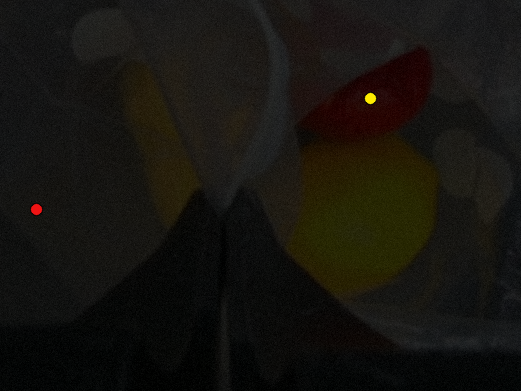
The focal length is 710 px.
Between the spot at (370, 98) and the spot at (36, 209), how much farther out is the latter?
approx. 45mm
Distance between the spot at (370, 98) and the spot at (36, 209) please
approx. 153mm
